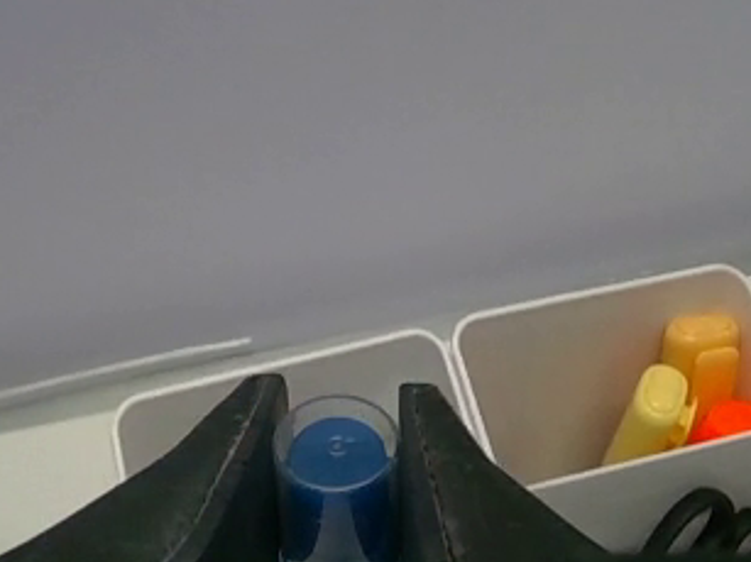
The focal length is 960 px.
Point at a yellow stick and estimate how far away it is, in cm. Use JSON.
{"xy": [659, 409], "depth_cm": 27.0}
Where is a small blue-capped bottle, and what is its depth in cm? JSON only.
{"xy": [336, 538], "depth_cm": 12.5}
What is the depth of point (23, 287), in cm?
43.2
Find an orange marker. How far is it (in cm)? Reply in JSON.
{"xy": [735, 419], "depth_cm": 28.3}
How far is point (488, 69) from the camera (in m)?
0.415
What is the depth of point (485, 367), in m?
0.284
